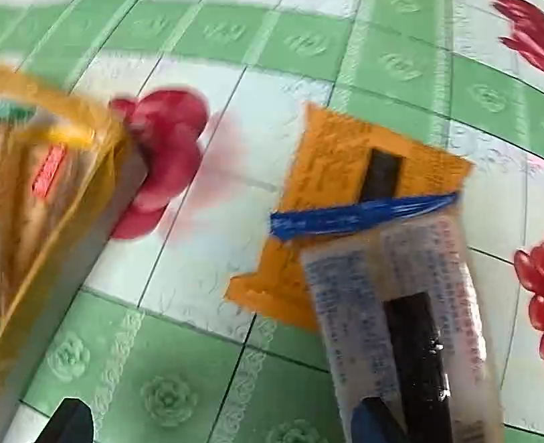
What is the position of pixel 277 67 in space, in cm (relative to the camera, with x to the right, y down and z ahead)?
(0.4, -8.2, 20.8)

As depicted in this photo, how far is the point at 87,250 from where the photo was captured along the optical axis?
0.502 ft

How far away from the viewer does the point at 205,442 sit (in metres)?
0.135

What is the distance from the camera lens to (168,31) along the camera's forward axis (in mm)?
225

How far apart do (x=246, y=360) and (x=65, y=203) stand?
101mm

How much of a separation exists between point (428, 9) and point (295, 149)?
153 millimetres

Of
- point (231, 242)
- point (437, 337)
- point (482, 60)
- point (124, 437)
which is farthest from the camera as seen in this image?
point (482, 60)

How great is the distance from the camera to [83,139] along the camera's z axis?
170 mm

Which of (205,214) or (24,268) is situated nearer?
(24,268)

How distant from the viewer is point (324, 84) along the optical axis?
202 millimetres

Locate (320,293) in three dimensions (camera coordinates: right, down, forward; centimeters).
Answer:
(1.4, 2.1, 12.1)

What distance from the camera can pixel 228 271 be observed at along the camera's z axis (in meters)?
0.163

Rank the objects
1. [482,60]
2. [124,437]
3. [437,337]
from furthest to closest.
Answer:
[482,60] > [124,437] > [437,337]

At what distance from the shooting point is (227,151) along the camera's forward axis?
0.610 ft

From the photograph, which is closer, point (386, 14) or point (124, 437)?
point (124, 437)

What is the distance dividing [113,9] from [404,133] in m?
0.202

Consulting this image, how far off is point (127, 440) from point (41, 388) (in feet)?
0.148

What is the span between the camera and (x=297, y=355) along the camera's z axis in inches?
5.85

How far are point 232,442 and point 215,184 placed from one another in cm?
10.7

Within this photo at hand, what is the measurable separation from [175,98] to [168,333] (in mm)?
117

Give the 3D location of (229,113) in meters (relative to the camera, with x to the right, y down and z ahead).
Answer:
(-0.020, -0.053, 0.195)

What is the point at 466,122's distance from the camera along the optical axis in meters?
0.193
